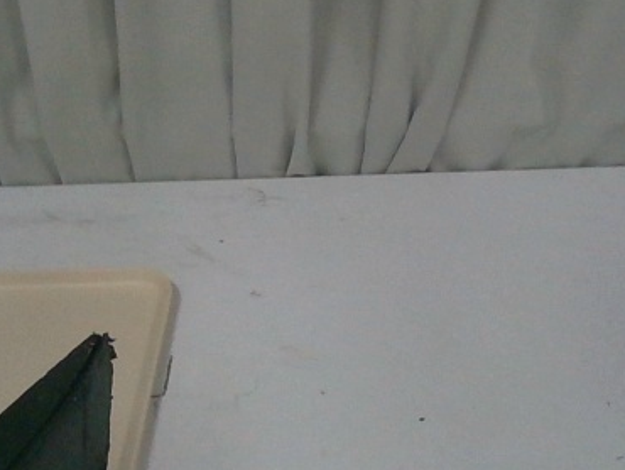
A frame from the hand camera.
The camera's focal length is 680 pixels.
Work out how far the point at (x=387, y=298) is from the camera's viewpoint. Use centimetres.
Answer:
51.9
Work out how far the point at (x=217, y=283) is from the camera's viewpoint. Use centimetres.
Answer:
53.4
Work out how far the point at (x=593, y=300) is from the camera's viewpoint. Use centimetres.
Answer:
51.4
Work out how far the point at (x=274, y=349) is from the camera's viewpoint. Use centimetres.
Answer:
47.6
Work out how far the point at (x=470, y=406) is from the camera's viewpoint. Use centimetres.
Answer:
43.3
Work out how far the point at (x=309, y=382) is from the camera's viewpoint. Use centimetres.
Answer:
44.9
